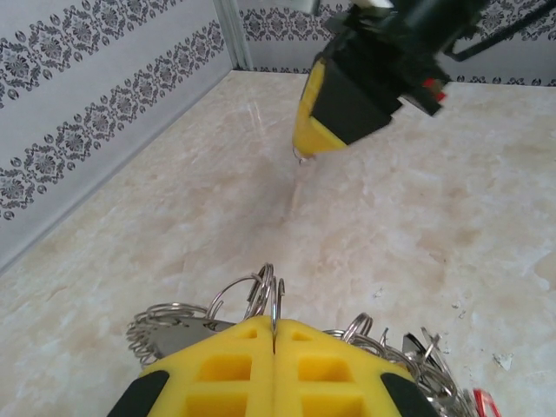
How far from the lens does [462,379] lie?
0.921 ft

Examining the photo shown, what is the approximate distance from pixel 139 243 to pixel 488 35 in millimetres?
660

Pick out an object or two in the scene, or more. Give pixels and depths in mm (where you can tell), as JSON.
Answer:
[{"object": "table", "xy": [390, 226], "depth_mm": 404}, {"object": "keyring", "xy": [263, 294]}, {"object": "patterned wall", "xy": [87, 104], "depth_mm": 578}]

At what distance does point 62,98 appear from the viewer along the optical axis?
0.54 metres

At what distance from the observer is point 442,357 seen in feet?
0.97

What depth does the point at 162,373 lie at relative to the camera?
63 mm

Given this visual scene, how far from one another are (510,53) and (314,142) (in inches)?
21.55

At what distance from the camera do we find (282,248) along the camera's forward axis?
0.41 metres

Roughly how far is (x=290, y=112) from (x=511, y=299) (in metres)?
0.45

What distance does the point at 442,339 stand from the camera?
12.01 inches

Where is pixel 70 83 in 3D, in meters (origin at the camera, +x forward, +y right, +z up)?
(0.549, -0.327, 0.207)

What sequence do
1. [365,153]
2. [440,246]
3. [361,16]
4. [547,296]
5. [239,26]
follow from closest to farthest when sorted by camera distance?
1. [361,16]
2. [547,296]
3. [440,246]
4. [365,153]
5. [239,26]

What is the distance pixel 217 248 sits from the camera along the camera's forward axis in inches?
17.19

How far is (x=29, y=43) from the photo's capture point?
49.0 cm

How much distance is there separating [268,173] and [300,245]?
152mm

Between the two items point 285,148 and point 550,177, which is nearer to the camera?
point 550,177

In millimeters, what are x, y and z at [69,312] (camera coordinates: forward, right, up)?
(416, -250, -124)

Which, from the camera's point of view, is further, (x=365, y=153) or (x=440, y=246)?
(x=365, y=153)
